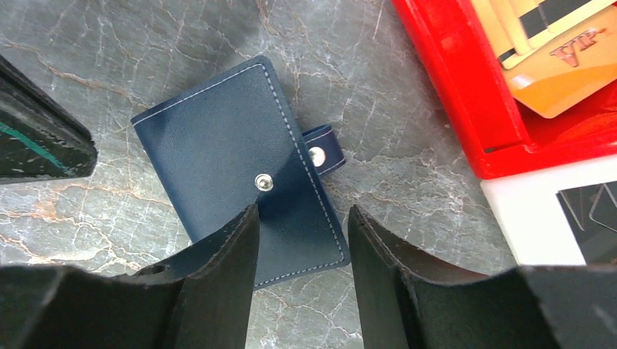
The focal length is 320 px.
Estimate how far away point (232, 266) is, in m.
0.093
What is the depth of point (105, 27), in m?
0.158
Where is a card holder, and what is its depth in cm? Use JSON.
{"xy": [221, 137], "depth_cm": 14.5}
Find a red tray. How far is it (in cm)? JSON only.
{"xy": [515, 142], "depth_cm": 14.8}
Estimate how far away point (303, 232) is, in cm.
15.1
